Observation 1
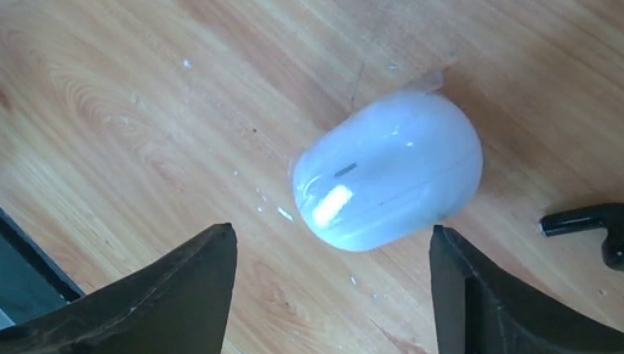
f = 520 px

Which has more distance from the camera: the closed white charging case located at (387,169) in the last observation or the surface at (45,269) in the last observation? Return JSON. {"answer": "surface at (45,269) in the last observation"}
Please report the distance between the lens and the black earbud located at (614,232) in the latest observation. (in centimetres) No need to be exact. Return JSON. {"answer_cm": 13}
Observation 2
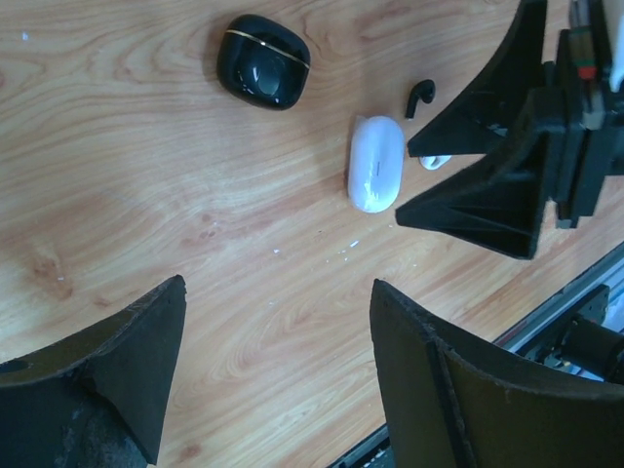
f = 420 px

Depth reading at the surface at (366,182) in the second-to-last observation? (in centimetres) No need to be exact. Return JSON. {"answer_cm": 15}
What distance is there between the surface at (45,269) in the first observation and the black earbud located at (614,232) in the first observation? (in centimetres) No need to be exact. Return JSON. {"answer_cm": 41}
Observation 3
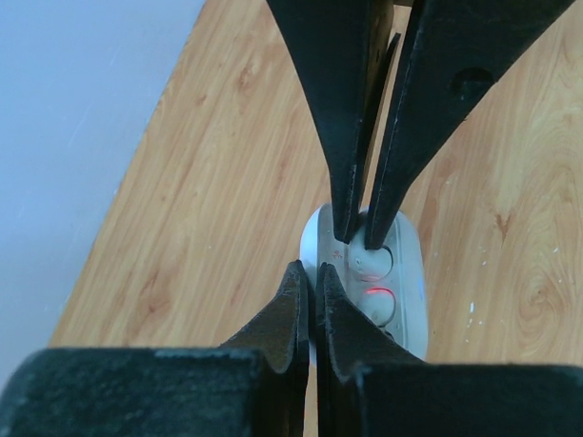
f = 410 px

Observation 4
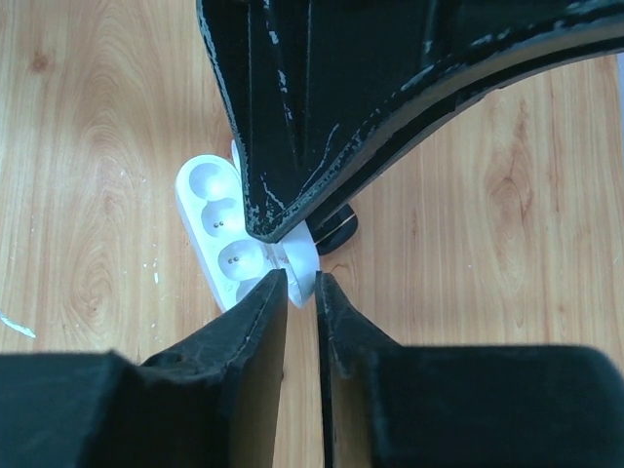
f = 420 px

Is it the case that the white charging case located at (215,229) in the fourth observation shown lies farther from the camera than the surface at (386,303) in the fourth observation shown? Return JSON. {"answer": false}
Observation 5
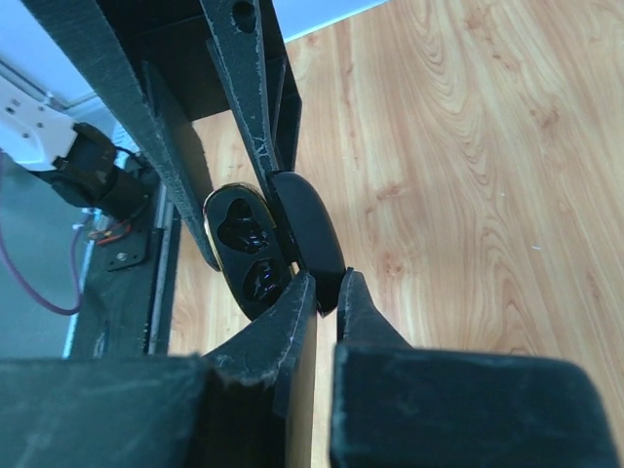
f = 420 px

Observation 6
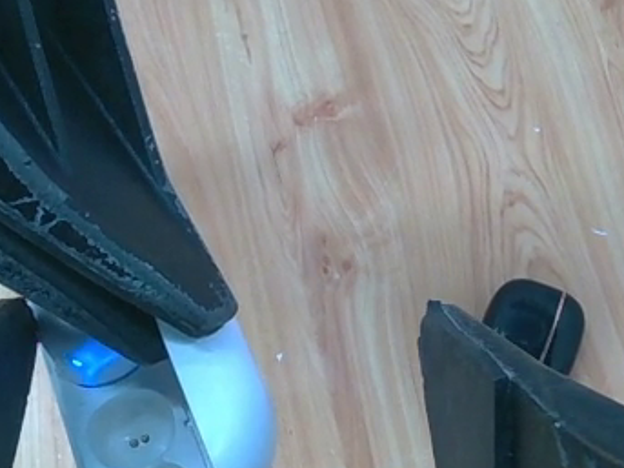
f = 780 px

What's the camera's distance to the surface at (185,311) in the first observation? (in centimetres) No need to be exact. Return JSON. {"answer_cm": 11}
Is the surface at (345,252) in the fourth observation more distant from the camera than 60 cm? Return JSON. {"answer": false}
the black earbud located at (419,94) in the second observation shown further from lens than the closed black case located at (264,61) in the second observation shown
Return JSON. {"answer": true}
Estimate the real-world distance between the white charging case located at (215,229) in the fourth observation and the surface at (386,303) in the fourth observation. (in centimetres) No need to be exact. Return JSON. {"answer_cm": 27}
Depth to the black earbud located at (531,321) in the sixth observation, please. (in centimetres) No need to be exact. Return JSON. {"answer_cm": 37}
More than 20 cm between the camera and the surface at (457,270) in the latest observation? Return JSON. {"answer": true}
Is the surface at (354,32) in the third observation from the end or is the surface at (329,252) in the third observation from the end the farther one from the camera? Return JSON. {"answer": "surface at (329,252) in the third observation from the end"}
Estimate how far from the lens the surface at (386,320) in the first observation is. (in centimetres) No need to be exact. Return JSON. {"answer_cm": 21}
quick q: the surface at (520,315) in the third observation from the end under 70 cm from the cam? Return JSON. {"answer": true}
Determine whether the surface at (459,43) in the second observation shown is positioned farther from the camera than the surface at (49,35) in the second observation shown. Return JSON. {"answer": true}
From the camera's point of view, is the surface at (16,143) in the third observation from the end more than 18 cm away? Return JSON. {"answer": true}
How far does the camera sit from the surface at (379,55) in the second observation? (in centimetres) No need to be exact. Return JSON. {"answer_cm": 30}
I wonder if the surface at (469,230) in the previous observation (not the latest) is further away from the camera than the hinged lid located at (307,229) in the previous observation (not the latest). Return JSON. {"answer": true}
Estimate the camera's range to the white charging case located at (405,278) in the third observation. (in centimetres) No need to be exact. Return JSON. {"answer_cm": 15}
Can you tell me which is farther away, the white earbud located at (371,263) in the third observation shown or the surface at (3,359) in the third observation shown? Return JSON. {"answer": "surface at (3,359) in the third observation shown"}
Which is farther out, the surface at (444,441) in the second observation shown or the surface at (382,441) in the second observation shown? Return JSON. {"answer": "surface at (382,441) in the second observation shown"}
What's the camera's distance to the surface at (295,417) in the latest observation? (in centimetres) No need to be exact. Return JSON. {"answer_cm": 39}
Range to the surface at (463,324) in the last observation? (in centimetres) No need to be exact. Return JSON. {"answer_cm": 13}
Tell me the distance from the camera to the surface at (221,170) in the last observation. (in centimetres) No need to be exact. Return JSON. {"answer_cm": 43}
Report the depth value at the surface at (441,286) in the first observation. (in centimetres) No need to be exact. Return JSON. {"answer_cm": 12}
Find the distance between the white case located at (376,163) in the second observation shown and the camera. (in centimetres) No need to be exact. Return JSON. {"answer_cm": 29}
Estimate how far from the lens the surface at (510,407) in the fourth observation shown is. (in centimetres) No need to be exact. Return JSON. {"answer_cm": 3}
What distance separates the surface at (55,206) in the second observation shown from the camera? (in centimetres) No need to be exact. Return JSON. {"answer_cm": 21}
